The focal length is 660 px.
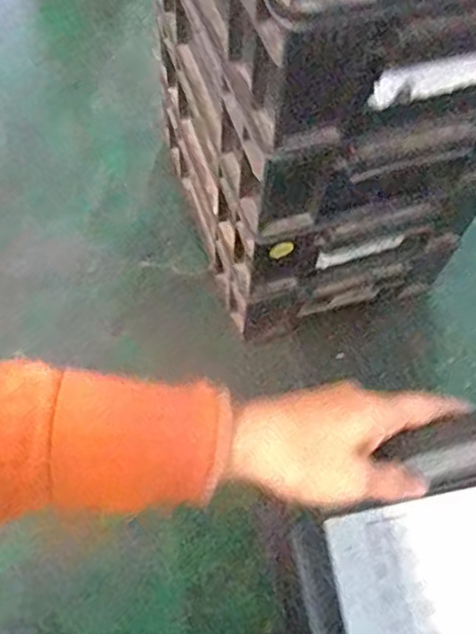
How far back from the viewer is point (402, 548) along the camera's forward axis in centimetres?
45.9

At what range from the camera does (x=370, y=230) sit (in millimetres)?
577

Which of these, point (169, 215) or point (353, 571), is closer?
point (353, 571)

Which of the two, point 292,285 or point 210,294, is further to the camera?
point 210,294

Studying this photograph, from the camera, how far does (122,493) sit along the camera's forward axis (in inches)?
13.21

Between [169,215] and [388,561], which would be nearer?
[388,561]

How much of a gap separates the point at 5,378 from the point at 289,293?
1.181ft

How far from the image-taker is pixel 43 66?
93.1cm

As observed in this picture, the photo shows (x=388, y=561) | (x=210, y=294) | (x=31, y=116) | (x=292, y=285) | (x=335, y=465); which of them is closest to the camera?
(x=335, y=465)

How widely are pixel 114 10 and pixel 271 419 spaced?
88.5 centimetres

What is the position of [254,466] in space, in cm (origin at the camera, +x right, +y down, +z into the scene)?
(0.8, 7.1, 33.4)

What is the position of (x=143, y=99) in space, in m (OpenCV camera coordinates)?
(-0.135, -0.312, 0.906)

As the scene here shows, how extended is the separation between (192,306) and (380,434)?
43.1 centimetres

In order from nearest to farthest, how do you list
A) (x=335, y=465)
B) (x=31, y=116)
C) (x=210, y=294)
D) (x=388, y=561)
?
(x=335, y=465) < (x=388, y=561) < (x=210, y=294) < (x=31, y=116)

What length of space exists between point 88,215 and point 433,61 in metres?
0.52

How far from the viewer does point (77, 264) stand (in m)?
0.79

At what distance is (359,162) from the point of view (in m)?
0.48

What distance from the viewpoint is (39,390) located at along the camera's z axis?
1.094ft

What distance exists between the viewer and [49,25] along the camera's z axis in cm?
98.1

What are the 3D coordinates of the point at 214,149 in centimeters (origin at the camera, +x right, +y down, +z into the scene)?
(-2.2, -15.6, 59.1)

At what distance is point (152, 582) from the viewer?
649mm

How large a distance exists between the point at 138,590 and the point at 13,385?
38.1 centimetres

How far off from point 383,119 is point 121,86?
0.58 m
